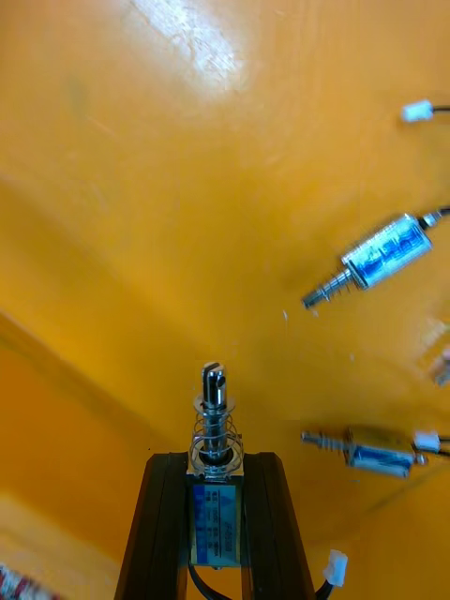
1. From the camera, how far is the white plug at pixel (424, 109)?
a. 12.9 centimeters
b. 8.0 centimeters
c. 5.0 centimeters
a.
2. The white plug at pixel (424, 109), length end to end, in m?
0.010 meters.
